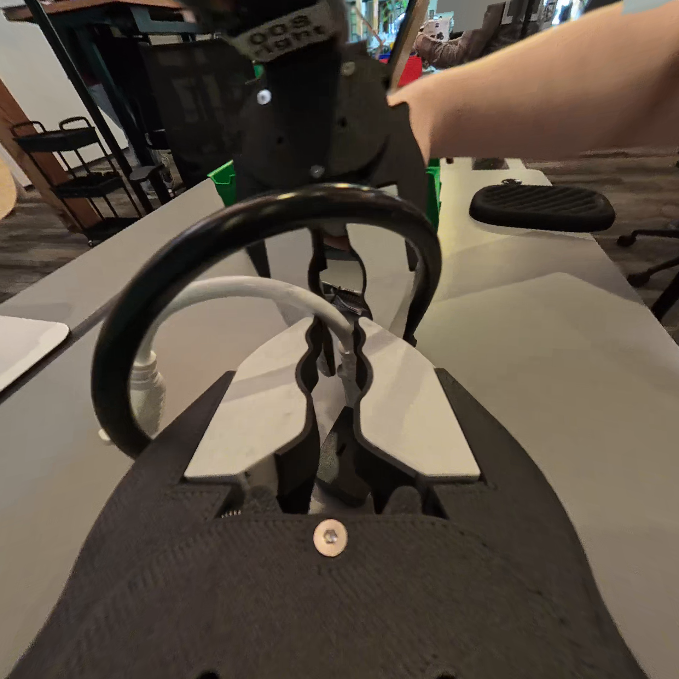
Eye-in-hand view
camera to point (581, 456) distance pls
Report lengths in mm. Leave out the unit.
189
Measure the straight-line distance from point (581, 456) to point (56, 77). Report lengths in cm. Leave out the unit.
588.6
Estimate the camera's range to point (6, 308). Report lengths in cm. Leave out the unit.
37.2
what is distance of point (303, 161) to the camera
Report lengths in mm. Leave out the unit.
134
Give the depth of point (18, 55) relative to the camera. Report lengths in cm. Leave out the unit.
315.9
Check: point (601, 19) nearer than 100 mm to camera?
no
